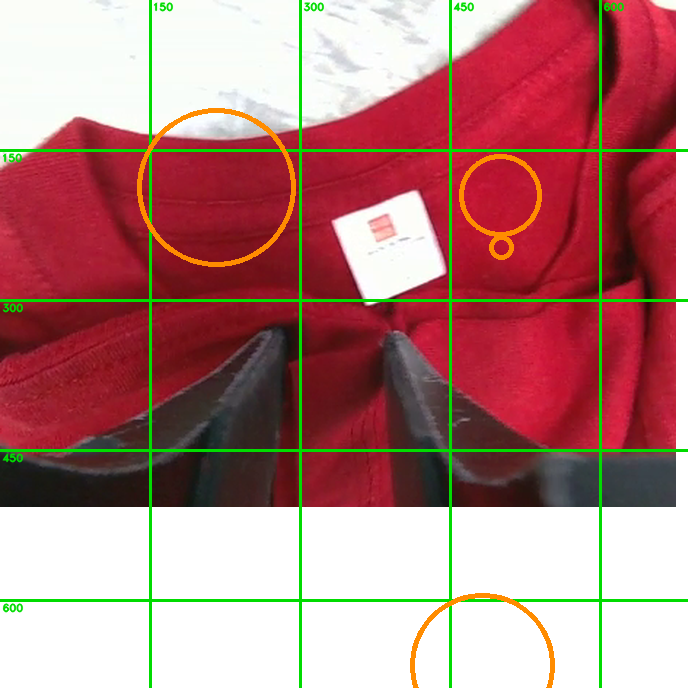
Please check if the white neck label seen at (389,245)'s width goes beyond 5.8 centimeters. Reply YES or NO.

NO

